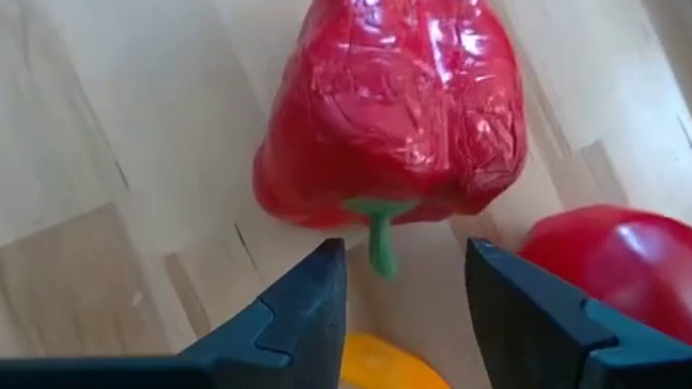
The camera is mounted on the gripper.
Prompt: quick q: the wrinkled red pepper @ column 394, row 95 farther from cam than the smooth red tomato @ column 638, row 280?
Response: Nope

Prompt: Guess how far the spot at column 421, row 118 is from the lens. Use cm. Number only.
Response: 10

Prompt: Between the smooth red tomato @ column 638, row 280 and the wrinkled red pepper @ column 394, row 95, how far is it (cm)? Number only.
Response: 8

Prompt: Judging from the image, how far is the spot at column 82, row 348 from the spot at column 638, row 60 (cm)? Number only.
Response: 22

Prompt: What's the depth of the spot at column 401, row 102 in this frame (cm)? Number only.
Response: 10

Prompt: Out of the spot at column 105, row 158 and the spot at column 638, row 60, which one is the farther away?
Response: spot at column 638, row 60

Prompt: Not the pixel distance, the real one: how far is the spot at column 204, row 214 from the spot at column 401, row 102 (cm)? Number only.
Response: 8

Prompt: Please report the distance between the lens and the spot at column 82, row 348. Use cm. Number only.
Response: 14

